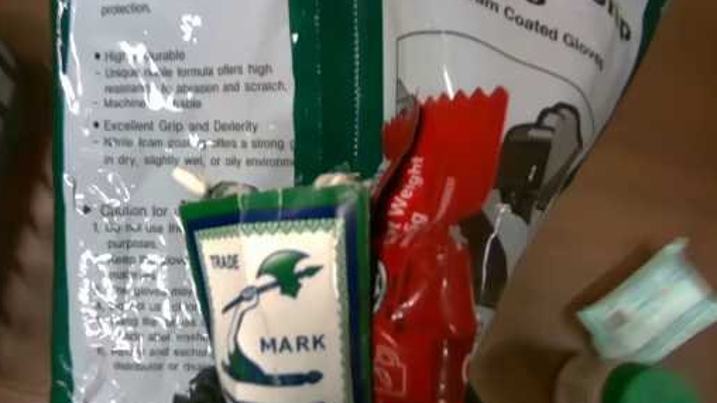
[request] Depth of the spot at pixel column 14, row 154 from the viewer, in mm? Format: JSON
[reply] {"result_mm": 368}
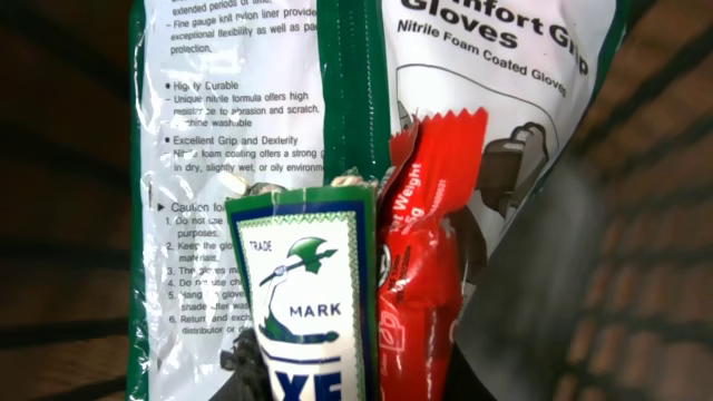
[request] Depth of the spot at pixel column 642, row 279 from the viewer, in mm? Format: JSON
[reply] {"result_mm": 179}
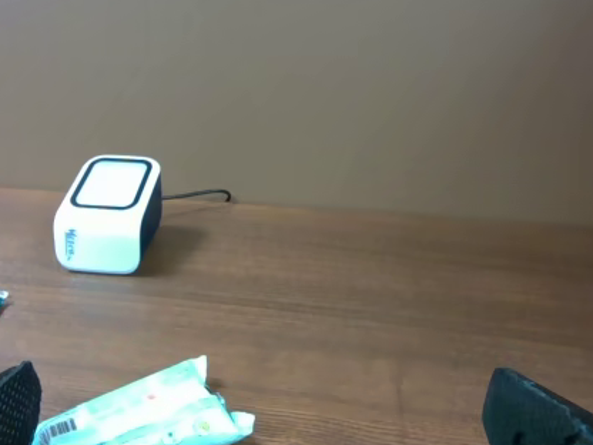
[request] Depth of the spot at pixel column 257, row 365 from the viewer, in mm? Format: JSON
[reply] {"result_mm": 355}
